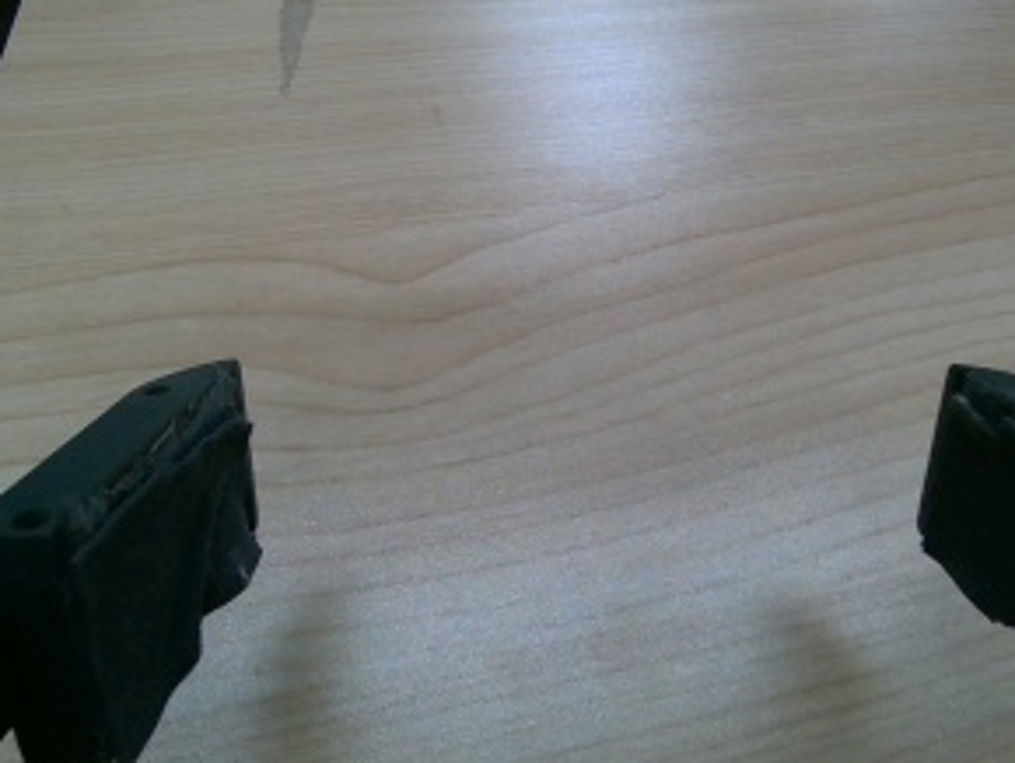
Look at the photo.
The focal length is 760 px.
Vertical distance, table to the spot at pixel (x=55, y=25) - 0.000 metres
